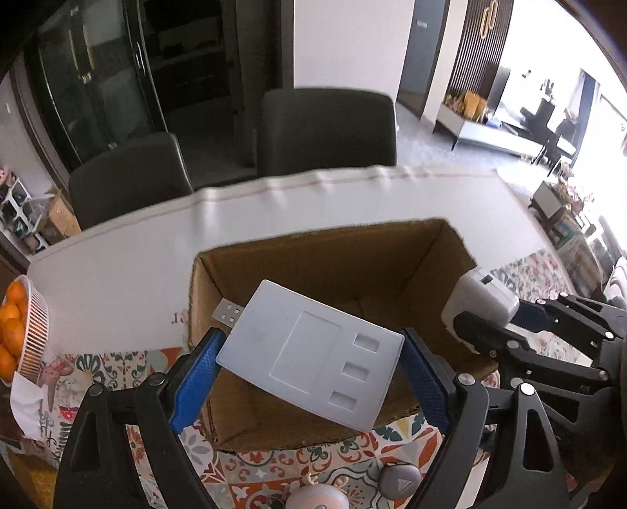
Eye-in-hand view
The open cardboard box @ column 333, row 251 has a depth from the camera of 8 inches.
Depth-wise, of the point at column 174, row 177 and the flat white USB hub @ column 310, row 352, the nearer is the flat white USB hub @ column 310, row 352.
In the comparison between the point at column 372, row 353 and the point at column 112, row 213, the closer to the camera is the point at column 372, row 353.
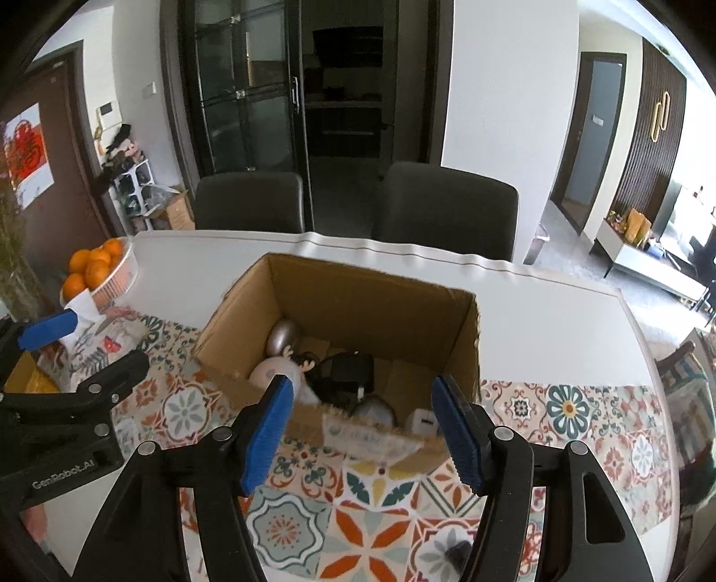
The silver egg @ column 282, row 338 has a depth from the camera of 13 inches.
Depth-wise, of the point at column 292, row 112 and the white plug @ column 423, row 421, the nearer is the white plug @ column 423, row 421.
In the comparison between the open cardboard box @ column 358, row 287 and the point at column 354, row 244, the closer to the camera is the open cardboard box @ column 358, row 287.
